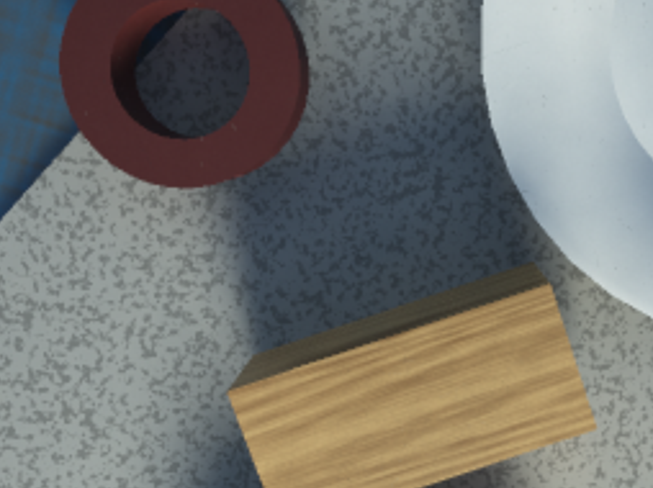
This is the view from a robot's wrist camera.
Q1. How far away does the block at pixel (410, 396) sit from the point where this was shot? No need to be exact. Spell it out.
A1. eight inches

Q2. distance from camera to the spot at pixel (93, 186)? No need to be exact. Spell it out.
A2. ten inches

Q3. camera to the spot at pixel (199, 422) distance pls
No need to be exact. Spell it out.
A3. ten inches

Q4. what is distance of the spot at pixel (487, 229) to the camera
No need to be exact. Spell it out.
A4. nine inches

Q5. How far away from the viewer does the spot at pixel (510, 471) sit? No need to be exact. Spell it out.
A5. ten inches

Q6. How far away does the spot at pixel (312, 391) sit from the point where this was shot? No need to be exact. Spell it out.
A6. eight inches

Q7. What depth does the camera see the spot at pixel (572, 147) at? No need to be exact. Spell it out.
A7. nine inches

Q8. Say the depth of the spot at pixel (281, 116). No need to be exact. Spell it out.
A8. nine inches

